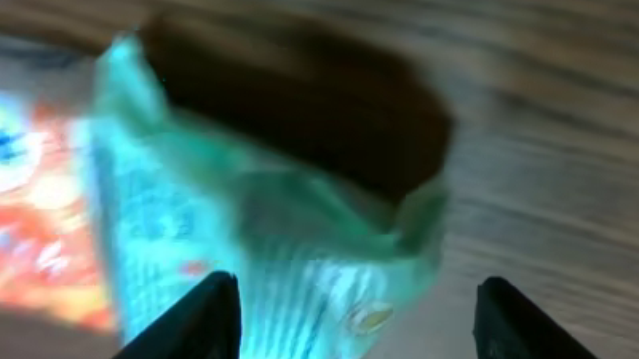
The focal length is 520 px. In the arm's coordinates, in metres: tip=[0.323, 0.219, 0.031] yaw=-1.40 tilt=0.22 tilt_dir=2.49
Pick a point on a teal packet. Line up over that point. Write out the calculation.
Teal packet: at (216, 206)
Going straight down, the gripper lands at: (363, 290)
Error right in the picture ≈ -0.029 m
Error up in the picture ≈ 0.012 m
Picture right, in the arm's axes = (cos(yaw), sin(yaw)) = (cos(-1.40), sin(-1.40)) = (0.170, -0.985)
Picture up, in the arm's axes = (-sin(yaw), cos(yaw)) = (0.985, 0.170)
Move = error right × picture right + error up × picture up = -0.029 × (0.170, -0.985) + 0.012 × (0.985, 0.170) = (0.007, 0.031) m
Goal = tip + move = (0.323, 0.219) + (0.007, 0.031) = (0.330, 0.250) m
Distance to move = √(0.007² + 0.031²) = 0.032 m
Lined up before moving (within 0.02 m)? 0.032 ≥ 0.02, so no
